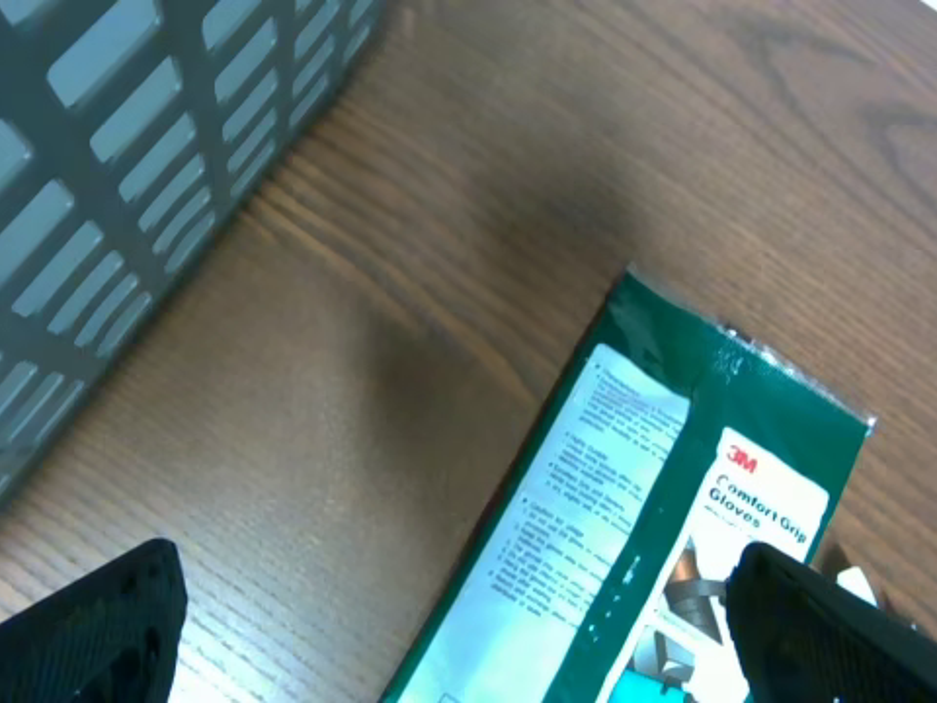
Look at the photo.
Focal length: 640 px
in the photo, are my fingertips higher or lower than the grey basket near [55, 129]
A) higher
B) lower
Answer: B)
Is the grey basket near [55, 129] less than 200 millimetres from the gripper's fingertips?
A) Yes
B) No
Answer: A)
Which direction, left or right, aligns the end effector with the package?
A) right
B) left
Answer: A)
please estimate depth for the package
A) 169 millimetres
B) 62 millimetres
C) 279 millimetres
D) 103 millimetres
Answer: C)
